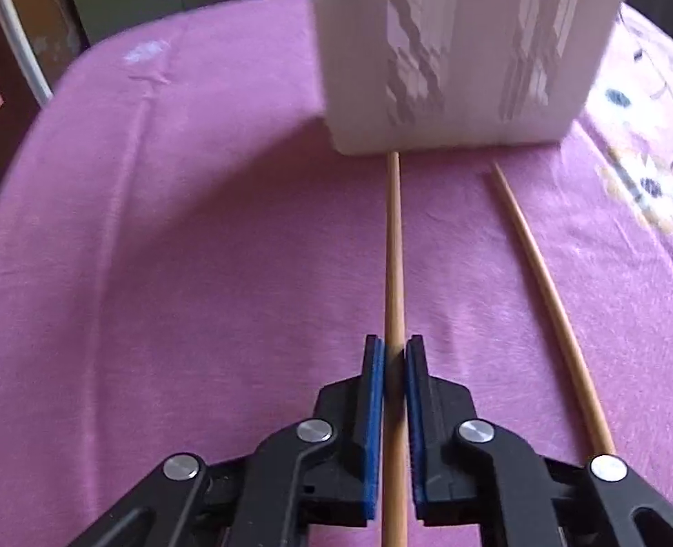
Work out how far pixel (206, 430) is from the camera's viewpoint. In inches, please.
5.7 in.
Distance from pixel (209, 264) to pixel (583, 355) (inches)?
6.3 in.
Looking at this photo, would you say pixel (583, 355) is nearer to the camera than pixel (209, 264)?
Yes.
What's the length of the vector from pixel (152, 377) to pixel (348, 78) (inches)?
5.8 in.
From the camera's point of view, is pixel (152, 377) or pixel (592, 450) farther away?
Pixel (152, 377).
I'd like the distance from the camera to pixel (395, 489). In inches, please.
4.2 in.
